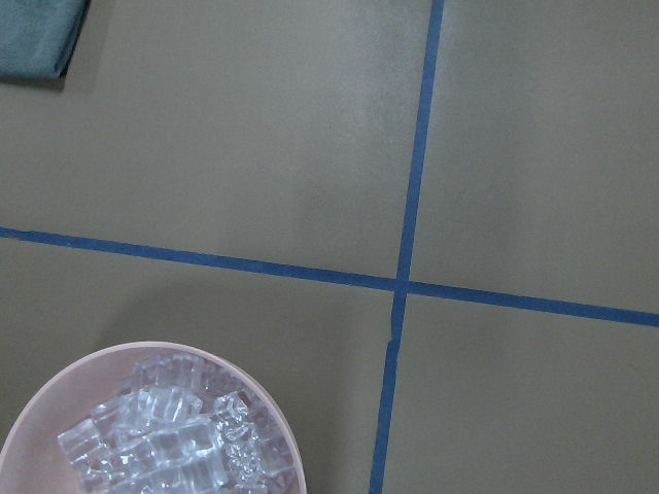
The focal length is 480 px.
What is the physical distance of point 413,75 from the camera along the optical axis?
408mm

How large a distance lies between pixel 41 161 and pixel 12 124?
0.048 m

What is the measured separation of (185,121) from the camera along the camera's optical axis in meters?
0.422

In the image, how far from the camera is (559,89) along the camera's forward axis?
395 millimetres

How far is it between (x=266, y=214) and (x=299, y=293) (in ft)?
0.240

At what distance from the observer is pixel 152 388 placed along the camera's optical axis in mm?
332

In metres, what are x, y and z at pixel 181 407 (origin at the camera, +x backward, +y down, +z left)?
(-0.329, 0.112, 0.103)

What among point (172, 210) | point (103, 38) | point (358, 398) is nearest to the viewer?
point (358, 398)

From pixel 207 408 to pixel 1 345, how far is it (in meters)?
0.218

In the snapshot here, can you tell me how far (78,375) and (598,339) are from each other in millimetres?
378

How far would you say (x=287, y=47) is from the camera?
1.384 ft

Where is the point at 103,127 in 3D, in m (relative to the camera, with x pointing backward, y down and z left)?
(-0.429, -0.107, 0.205)

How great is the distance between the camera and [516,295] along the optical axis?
0.378 meters

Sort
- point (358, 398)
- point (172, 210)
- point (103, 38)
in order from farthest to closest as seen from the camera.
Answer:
point (103, 38)
point (172, 210)
point (358, 398)

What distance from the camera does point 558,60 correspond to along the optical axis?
39.8cm

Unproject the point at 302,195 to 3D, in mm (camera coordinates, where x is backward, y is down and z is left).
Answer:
(-404, -43, 24)

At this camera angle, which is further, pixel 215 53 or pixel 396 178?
pixel 215 53

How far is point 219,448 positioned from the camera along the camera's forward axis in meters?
0.327

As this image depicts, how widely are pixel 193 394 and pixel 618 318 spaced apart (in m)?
0.325

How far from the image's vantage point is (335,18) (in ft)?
1.382

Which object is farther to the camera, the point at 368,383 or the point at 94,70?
the point at 94,70

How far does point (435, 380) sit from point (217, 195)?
0.237 metres

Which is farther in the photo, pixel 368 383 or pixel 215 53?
pixel 215 53
